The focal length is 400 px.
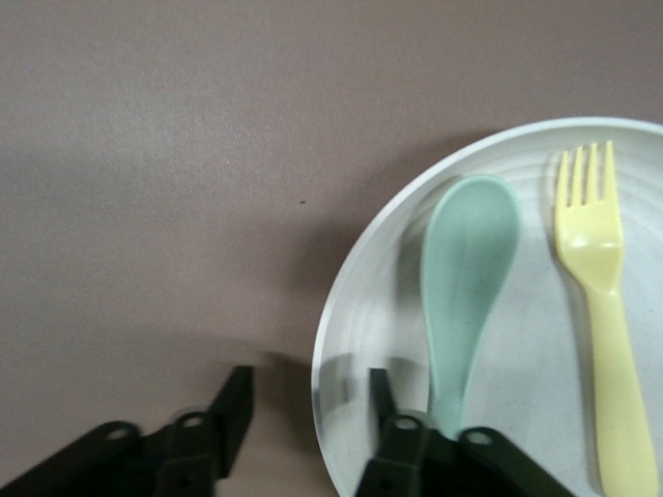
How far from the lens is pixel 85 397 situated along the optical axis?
17.3 cm

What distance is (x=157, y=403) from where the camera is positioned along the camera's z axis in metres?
0.174

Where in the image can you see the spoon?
(465,259)

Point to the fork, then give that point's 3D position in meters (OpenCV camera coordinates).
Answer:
[605,311], at (0.114, 0.024, 0.167)

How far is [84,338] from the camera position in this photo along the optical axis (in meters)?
0.170

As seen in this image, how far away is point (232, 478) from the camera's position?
178mm

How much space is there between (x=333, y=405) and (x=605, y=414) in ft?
0.389

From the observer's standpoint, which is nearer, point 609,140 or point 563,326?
point 609,140

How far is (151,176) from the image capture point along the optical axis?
0.163 meters

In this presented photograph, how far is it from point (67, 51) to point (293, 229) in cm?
11.3

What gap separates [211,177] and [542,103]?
139 mm

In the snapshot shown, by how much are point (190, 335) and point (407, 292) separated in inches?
3.72

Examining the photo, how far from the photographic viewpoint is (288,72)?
16.0 cm

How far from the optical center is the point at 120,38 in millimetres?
157

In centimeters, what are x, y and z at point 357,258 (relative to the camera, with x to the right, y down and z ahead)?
(0.9, 0.2, 15.5)

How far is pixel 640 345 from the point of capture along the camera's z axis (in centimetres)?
17.4

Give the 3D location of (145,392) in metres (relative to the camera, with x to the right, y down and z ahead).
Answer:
(-0.082, 0.061, 0.173)
